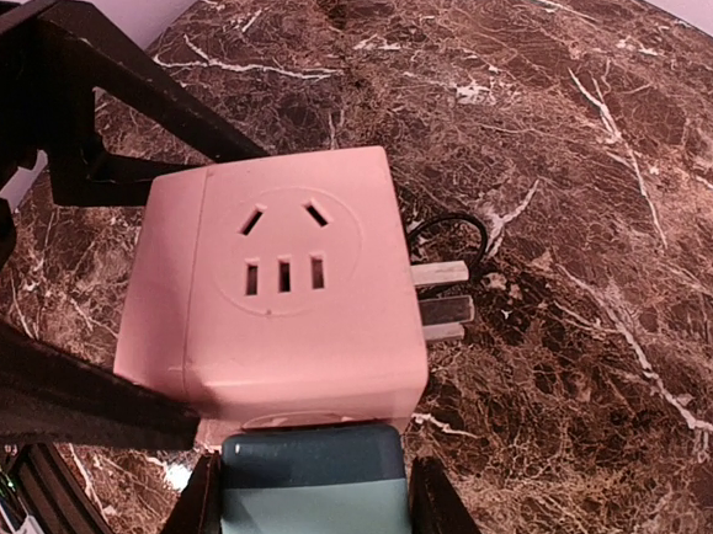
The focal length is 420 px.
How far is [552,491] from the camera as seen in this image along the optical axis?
21.1 cm

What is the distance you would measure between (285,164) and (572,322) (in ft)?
0.727

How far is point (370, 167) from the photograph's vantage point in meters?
0.094

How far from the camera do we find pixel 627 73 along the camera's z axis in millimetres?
294

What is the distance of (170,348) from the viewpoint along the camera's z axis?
7.0cm

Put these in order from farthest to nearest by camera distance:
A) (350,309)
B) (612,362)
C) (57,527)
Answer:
(57,527) > (612,362) > (350,309)

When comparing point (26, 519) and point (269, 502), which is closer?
point (269, 502)

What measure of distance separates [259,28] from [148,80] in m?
0.380

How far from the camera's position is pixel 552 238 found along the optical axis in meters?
0.263

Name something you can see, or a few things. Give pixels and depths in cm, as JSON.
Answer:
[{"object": "socket", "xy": [281, 283], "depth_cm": 7.9}]

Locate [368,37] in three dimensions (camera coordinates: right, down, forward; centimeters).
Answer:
(1.3, -21.7, 35.9)

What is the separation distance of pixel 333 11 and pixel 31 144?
37.5 cm

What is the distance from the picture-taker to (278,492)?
0.252ft

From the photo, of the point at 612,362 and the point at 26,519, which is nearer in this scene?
the point at 612,362

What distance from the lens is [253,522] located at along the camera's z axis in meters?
0.074

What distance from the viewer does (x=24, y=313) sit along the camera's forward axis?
34.0cm

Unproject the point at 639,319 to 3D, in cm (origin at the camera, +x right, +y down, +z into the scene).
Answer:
(18.6, 3.4, 23.3)

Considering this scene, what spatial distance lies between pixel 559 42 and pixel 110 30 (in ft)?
1.209
